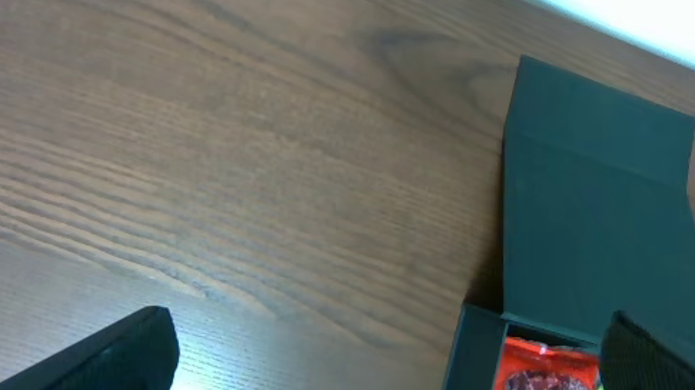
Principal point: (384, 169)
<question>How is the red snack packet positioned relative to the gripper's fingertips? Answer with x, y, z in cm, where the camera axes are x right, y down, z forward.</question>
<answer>[12.8, 13.7, 27.2]</answer>
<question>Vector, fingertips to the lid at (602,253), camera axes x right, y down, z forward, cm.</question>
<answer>[18.2, 3.7, 29.1]</answer>
